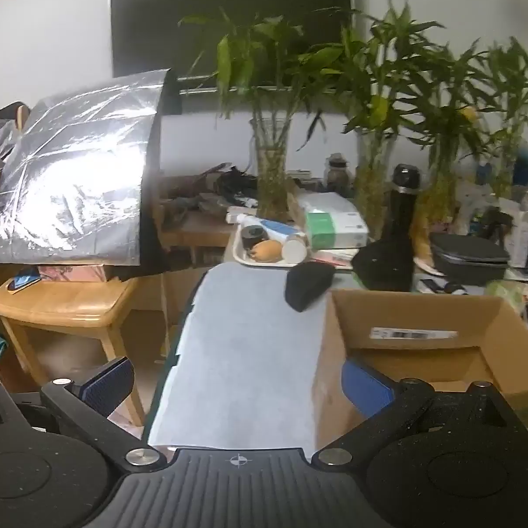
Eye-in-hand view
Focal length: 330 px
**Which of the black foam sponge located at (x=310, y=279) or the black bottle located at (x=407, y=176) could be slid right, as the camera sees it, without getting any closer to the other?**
The black bottle.

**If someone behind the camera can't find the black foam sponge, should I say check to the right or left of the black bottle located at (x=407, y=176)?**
Left.

